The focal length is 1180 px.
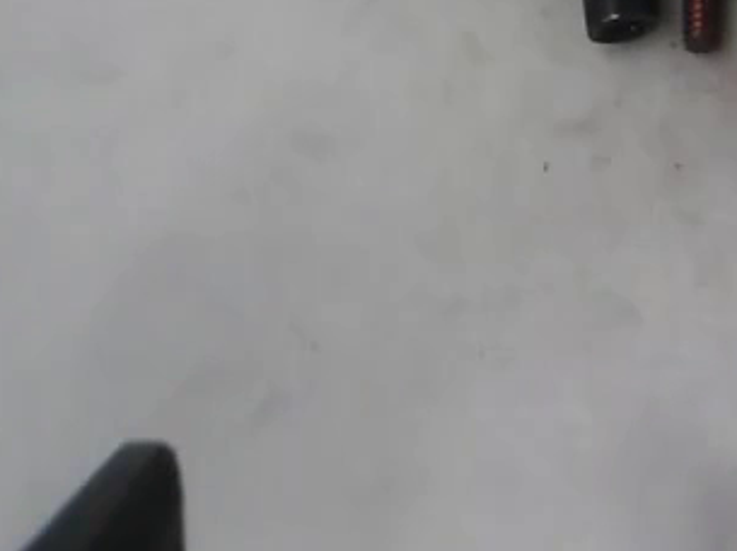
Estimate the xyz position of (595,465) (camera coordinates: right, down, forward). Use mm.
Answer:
(47, 39, 250)

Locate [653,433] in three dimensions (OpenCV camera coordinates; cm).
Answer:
(5.7, 3.2, 24.4)

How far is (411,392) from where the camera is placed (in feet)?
0.877

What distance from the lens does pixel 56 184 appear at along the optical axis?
0.311 m

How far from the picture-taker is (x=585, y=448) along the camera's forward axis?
25.1 centimetres

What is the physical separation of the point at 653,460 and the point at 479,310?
1.85 inches

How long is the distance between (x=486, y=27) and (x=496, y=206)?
0.038 meters

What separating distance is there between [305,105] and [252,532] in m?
0.099

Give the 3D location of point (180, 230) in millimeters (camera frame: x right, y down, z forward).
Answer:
(-44, -11, 292)

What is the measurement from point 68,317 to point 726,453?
0.532ft

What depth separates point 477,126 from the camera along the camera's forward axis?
0.255m

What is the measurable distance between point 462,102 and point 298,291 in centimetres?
5.8

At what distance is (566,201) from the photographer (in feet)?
0.813

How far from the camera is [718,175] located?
0.774 feet

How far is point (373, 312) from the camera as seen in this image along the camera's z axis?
0.270 metres

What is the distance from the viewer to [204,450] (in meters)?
0.294

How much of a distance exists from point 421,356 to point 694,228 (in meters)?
0.066

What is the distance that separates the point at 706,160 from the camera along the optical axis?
0.237 metres
